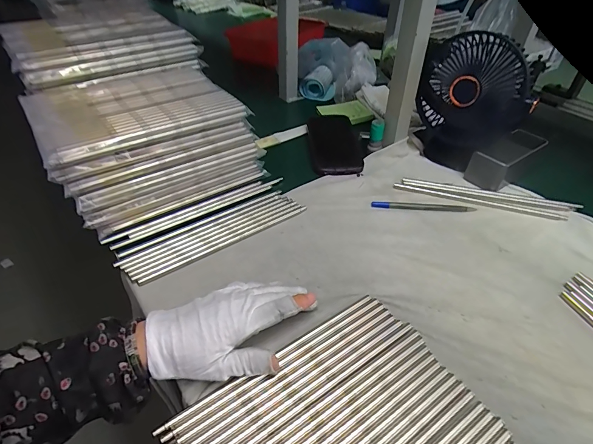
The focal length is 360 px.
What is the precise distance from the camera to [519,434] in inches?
10.95

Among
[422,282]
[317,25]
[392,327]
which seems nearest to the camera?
[392,327]

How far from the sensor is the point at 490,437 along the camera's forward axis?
27.5 cm

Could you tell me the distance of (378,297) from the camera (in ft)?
1.234

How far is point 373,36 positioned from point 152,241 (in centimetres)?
110.9

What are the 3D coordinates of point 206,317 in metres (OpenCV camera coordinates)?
(-0.077, 0.082, 0.306)

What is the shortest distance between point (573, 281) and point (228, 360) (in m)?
0.385

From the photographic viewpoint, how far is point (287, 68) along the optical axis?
0.761m

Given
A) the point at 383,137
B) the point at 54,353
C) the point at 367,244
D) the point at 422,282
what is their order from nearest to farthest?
the point at 54,353, the point at 422,282, the point at 367,244, the point at 383,137

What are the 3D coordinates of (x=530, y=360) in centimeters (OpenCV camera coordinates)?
(21.5, 12.8, 32.8)

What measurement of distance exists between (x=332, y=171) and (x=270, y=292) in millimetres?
268

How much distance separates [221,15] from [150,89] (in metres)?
1.389

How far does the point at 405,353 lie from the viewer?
12.88 inches

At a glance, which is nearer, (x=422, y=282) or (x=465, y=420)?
(x=465, y=420)

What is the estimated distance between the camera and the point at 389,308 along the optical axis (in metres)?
0.365

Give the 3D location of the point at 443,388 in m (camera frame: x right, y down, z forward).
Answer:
(0.125, 0.142, 0.303)

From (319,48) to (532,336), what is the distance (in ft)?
2.478

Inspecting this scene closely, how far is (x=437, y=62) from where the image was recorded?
0.534 m

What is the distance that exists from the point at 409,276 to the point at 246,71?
2.550ft

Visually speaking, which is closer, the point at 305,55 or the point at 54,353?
the point at 54,353

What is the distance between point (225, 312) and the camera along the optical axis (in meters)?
0.312

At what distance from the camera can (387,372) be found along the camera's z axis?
31.3 centimetres

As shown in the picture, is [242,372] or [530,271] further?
[530,271]
